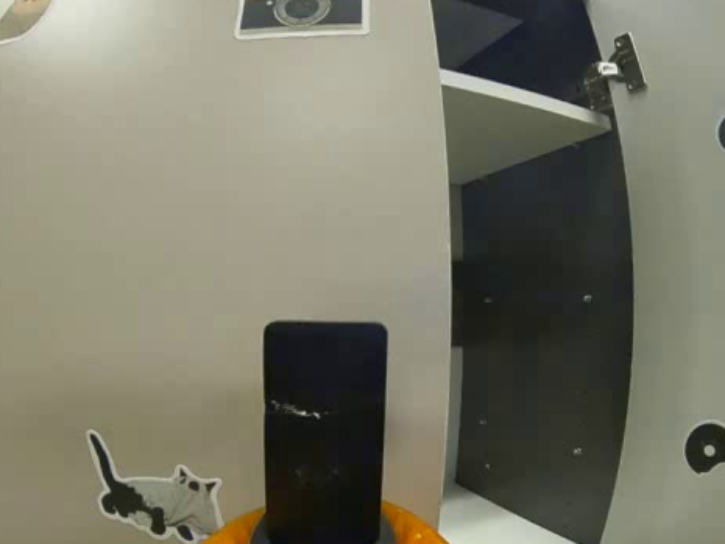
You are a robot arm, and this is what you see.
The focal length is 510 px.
- Find which of the surface at 161,340 and the surface at 343,532 lies farther from the camera.
- The surface at 161,340
- Find which of the surface at 466,473 and the surface at 74,351 lies farther from the camera.
- The surface at 466,473
- Find which of the surface at 587,268 and the surface at 465,321 lies farther from the camera.
- The surface at 465,321
- Next, the distance between the surface at 161,340 and the surface at 466,473.
- 51.0 cm
- Guess how far the surface at 236,451 is from the lens.
- 17.9 cm
- I want to know how far the surface at 343,532 is from the surface at 465,321.
- 51.6 cm
- What distance separates the surface at 236,451 from the surface at 74,351?
- 8.1 cm
